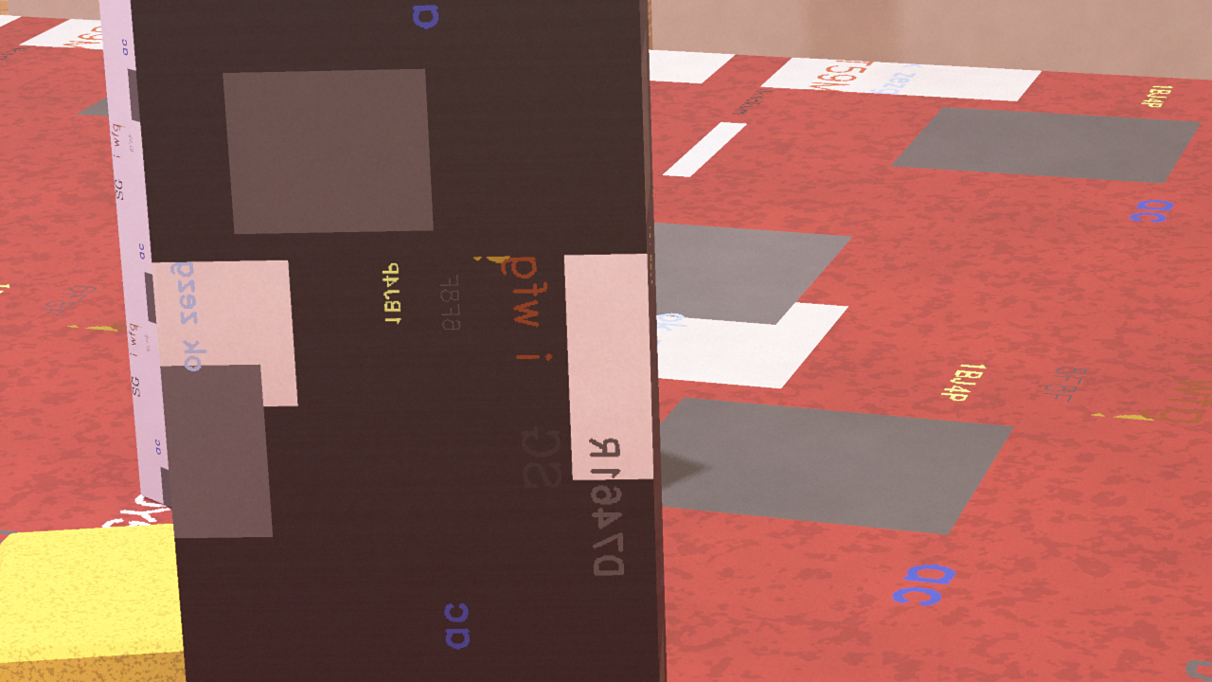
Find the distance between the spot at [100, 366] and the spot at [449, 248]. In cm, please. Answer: Best guess: 36.7cm.
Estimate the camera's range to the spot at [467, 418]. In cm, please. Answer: I'd estimate 57.1cm.
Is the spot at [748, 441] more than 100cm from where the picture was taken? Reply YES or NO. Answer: NO
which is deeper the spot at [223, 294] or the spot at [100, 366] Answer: The spot at [100, 366] is more distant.
